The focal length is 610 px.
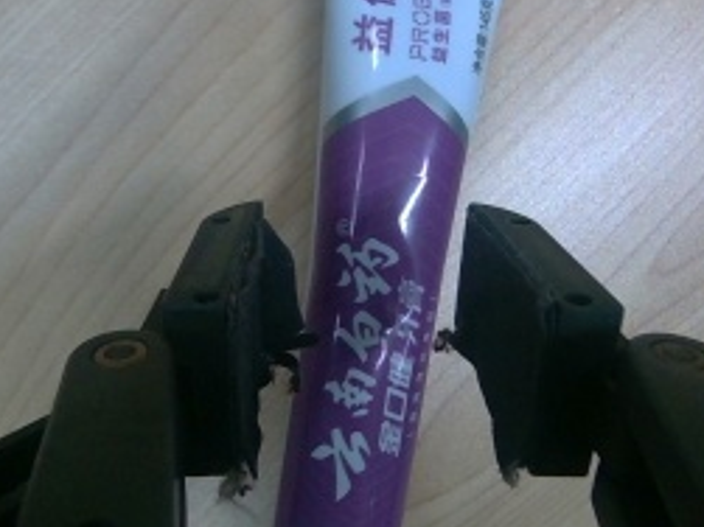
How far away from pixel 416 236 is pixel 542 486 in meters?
0.082

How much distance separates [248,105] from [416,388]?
0.245 ft

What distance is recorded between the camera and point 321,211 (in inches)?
5.04

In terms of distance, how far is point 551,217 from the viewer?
0.500 feet

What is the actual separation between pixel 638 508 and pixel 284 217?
98 mm

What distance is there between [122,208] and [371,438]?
0.078 m

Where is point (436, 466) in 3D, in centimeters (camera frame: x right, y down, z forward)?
(2.1, 5.2, 15.9)

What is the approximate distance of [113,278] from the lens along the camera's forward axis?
14.4cm

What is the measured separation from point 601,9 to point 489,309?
0.308 ft

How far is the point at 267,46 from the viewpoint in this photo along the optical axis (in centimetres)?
13.9

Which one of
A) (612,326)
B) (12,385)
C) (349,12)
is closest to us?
(612,326)

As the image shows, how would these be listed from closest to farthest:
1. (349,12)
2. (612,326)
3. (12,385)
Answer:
(612,326), (349,12), (12,385)

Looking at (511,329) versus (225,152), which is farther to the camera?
(225,152)

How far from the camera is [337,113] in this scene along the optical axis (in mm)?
125

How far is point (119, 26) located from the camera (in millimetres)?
135

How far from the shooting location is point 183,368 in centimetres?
7.4

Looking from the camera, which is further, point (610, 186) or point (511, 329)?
point (610, 186)

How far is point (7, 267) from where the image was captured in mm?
141

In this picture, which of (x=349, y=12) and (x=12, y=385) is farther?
(x=12, y=385)

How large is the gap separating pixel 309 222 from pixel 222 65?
0.139 ft

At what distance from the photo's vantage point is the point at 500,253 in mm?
89

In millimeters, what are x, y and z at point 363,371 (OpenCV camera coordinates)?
(2, 22, 125)

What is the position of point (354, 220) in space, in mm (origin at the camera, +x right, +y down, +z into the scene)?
(0, -9, 123)
